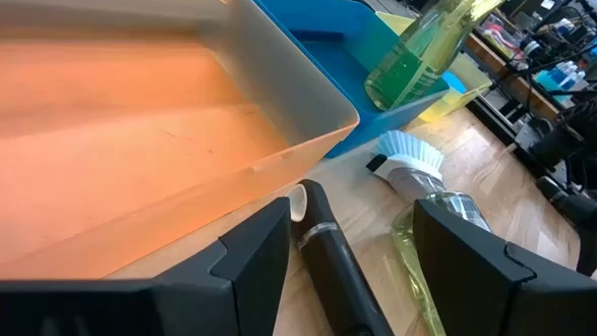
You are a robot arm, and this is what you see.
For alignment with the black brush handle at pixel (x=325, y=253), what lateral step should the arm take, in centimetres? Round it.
1 cm to the left.

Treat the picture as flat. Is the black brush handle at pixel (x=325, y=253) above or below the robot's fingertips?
Below.

